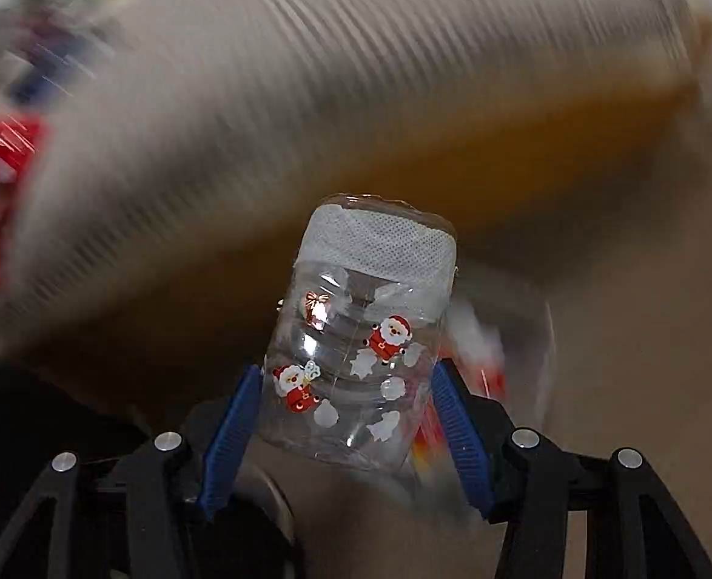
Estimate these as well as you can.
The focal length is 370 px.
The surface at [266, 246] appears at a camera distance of 0.36 metres.
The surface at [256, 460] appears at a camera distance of 0.57 metres.
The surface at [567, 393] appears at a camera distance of 0.47 metres.
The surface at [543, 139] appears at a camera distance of 0.38 metres.
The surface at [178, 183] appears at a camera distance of 0.26 metres.
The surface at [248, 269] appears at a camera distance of 0.38 metres.
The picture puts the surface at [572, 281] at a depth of 0.55 metres.
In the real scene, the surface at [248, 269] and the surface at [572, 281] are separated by 0.51 metres, point to point.
